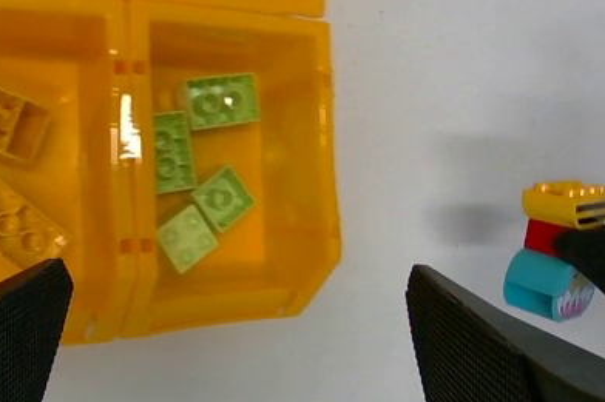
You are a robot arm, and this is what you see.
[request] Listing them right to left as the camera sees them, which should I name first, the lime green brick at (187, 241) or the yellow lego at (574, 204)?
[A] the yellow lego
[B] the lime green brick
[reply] [A] the yellow lego
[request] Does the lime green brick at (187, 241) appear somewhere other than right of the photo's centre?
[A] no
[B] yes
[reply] [B] yes
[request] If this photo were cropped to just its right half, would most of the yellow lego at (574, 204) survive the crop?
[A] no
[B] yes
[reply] [B] yes
